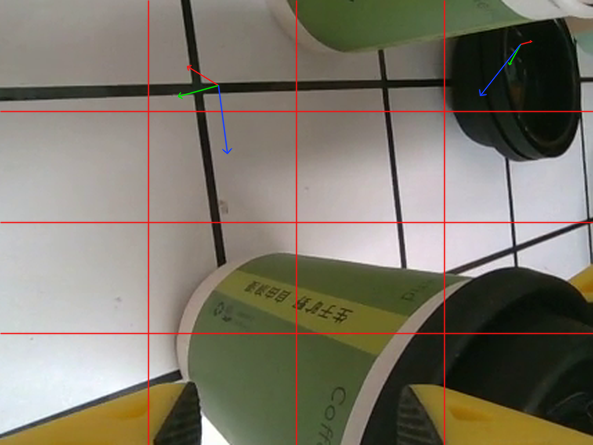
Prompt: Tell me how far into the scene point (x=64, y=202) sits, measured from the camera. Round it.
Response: That's 0.17 m.

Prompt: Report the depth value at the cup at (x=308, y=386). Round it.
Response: Somewhere near 0.12 m.

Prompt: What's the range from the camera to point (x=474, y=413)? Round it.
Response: 0.08 m, roughly.

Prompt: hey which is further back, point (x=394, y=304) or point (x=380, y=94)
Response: That's point (x=380, y=94).

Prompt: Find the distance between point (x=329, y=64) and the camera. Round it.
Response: About 0.24 m.

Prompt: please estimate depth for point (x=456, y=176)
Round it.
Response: I'd estimate 0.29 m.

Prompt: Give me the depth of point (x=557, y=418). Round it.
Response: About 0.10 m.

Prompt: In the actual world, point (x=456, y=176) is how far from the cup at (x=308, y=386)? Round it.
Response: Looks like 0.20 m.

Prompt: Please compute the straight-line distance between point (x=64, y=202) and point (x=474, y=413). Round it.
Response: Best guess: 0.14 m.

